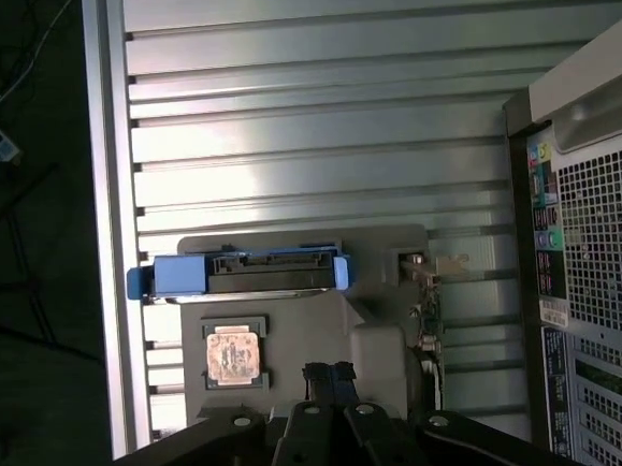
quick q: the spot at column 477, row 98 farther from cam than the spot at column 326, row 383?
Yes

quick q: the spot at column 174, row 247 farther from cam than the spot at column 431, row 317?
Yes

Tell me how far it is between the spot at column 172, row 131 and the spot at column 174, row 247. (Unit: inches) No need to be exact. Write numbers in words.
Four inches

Please tell me the depth of the spot at column 298, row 388 as seen from the camera. (Unit: inches) No need to be exact. Write numbers in words.
Fourteen inches

What is the direct line distance between the spot at column 143, row 55 and the spot at column 431, row 317 (inches)? No need to be exact. Write numbers in words.
Thirteen inches

In this image, is the spot at column 143, row 55 over 30 inches away from the camera?
No

